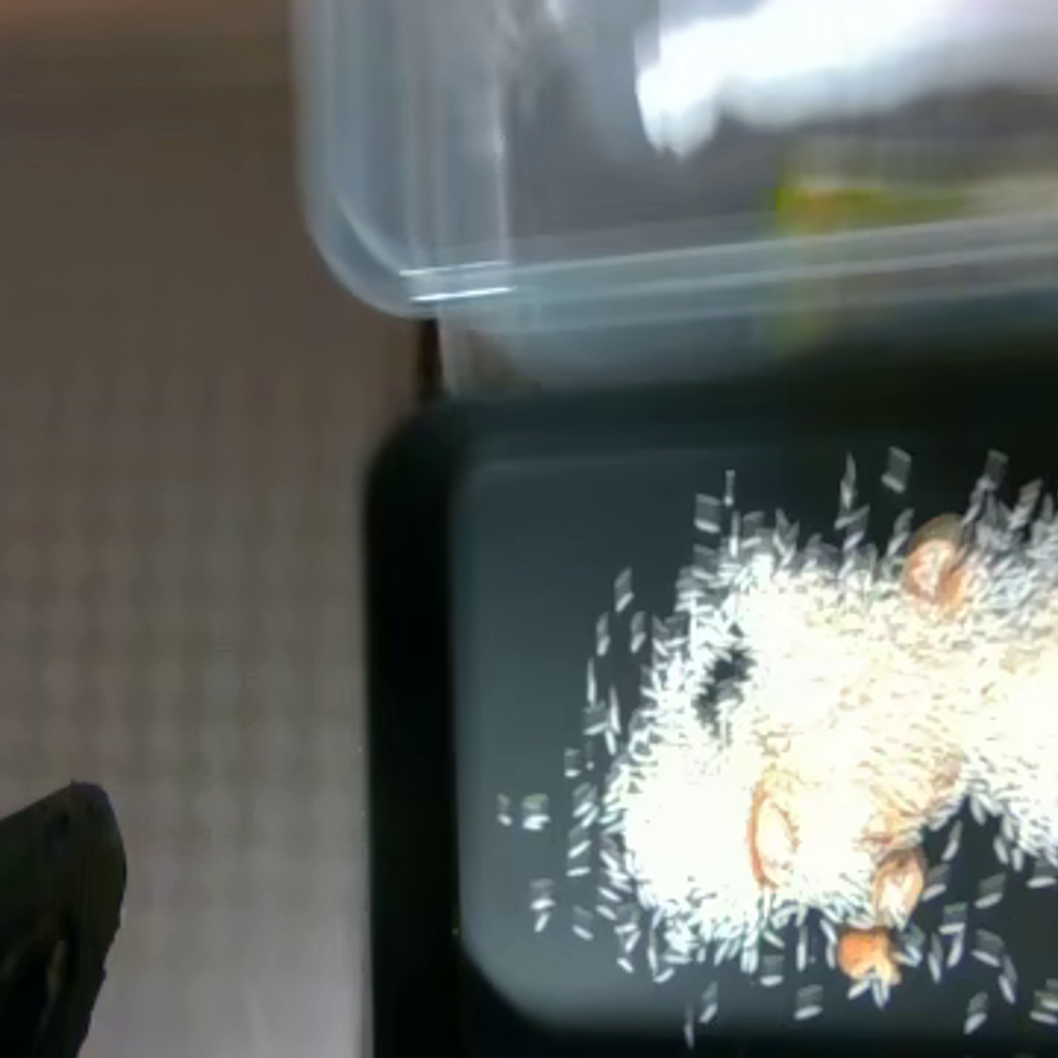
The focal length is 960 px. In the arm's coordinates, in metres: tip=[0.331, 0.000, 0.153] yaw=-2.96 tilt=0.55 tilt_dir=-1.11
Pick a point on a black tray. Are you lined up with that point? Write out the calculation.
Black tray: at (533, 489)
Going straight down, the gripper lands at: (684, 716)
Offset right in the picture ≈ -0.043 m
Offset up in the picture ≈ 0.062 m
Picture right, in the arm's axes = (cos(yaw), sin(yaw)) = (cos(-2.96), sin(-2.96)) = (-0.984, -0.181)
Picture up, in the arm's axes = (-sin(yaw), cos(yaw)) = (0.181, -0.984)
Move = offset right × picture right + offset up × picture up = -0.043 × (-0.984, -0.181) + 0.062 × (0.181, -0.984) = (0.054, -0.053) m
New position = tip + move = (0.331, 0.000) + (0.054, -0.053) = (0.385, -0.053) m
Length of the move = √(0.054² + (-0.053)²) = 0.076 m
Lined up (within 0.02 m)? 0.076 ≥ 0.02, so no
